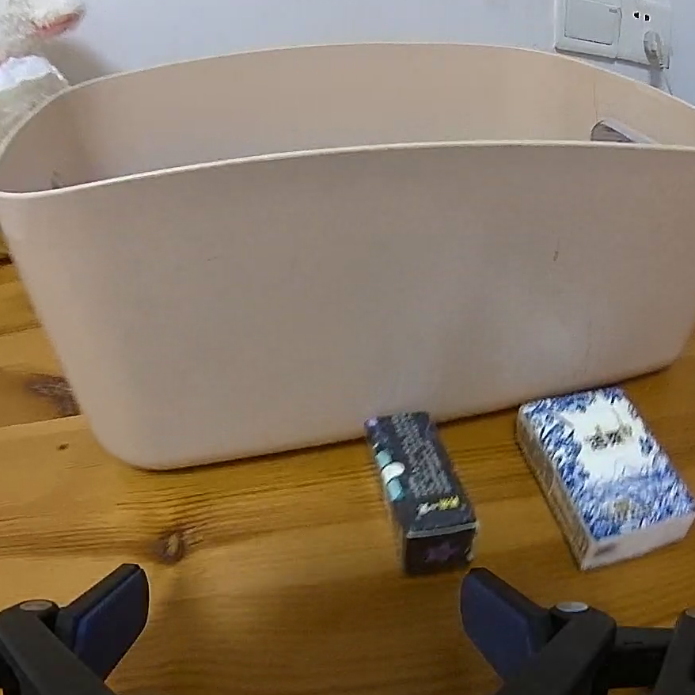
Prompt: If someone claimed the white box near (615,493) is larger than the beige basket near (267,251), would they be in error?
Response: Yes.

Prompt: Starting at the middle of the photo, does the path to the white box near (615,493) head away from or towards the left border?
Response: Away from.

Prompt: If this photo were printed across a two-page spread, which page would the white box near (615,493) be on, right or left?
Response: Right.

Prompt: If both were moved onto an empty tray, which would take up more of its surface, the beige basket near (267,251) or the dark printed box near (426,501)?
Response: The beige basket.

